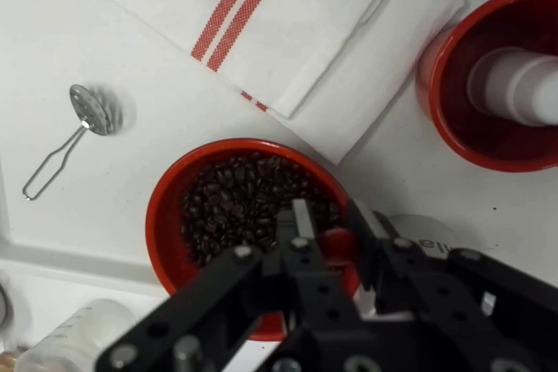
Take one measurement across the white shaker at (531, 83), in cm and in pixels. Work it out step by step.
Actual size ≈ 3.9 cm
Opposite edges: (523, 124), (538, 53)
Size in pixels = √((538 - 523)² + (124 - 53)²) = 73 px
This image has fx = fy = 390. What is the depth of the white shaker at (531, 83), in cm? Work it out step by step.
Depth = focal length · actual size / size in pixels = 390 · 3.9 / 73 = 20.8 cm
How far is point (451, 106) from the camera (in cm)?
27.1
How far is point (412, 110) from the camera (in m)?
0.282
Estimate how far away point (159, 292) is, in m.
0.357
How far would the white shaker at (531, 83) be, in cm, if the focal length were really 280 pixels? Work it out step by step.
Depth = focal length · actual size / size in pixels = 280 · 3.9 / 73 = 15.0 cm
